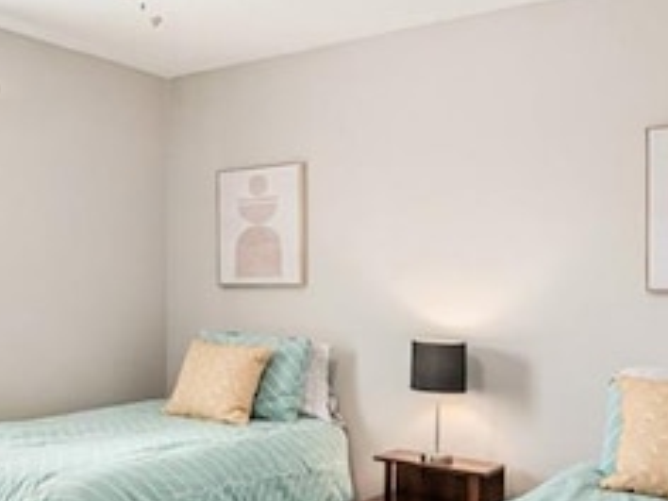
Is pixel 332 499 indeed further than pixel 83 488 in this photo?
Yes

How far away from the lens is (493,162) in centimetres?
419

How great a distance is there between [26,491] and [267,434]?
4.24 feet

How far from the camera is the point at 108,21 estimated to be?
161 inches

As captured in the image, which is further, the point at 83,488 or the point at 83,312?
the point at 83,312

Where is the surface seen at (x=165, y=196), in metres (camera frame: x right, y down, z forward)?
(-1.03, -0.32, 5.07)

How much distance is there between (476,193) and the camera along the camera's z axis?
13.8 ft

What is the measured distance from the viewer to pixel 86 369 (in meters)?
4.41

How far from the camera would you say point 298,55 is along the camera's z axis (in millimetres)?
4712

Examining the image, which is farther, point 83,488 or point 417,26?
point 417,26

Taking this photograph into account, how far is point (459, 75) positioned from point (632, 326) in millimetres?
1370

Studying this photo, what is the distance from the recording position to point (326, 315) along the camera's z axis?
4.56 m

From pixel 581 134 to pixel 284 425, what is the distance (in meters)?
1.80

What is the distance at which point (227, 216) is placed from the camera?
4.85 metres

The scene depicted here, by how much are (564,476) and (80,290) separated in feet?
8.24

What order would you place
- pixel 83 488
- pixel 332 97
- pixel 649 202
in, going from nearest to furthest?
1. pixel 83 488
2. pixel 649 202
3. pixel 332 97

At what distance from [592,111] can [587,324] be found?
35.3 inches

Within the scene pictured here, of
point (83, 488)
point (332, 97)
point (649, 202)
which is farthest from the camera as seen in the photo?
point (332, 97)

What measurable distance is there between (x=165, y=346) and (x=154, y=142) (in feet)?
4.01

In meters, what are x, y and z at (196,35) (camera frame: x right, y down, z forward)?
(-0.72, -1.08, 4.35)

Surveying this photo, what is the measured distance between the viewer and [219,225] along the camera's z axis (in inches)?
192

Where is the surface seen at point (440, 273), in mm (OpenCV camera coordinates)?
(465, 121, 4290)

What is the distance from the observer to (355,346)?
4.47 m
